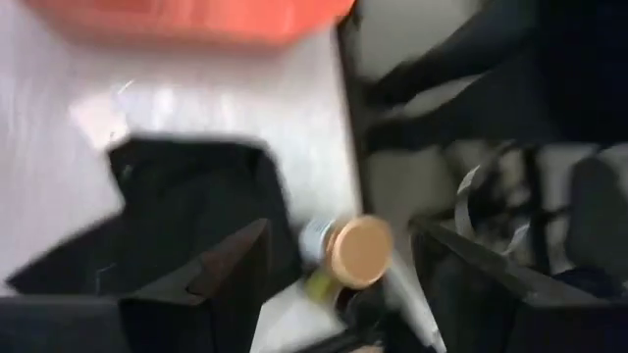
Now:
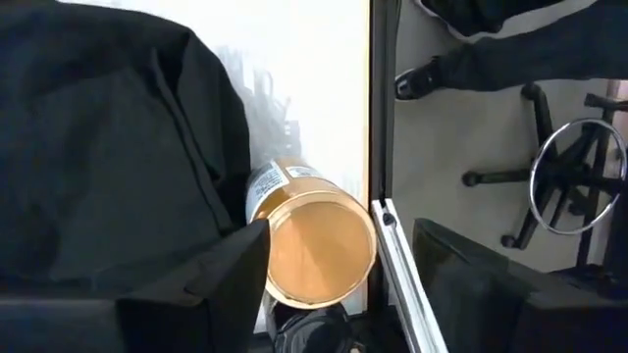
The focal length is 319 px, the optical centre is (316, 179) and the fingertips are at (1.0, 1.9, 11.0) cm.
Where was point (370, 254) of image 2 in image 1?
[391, 248]
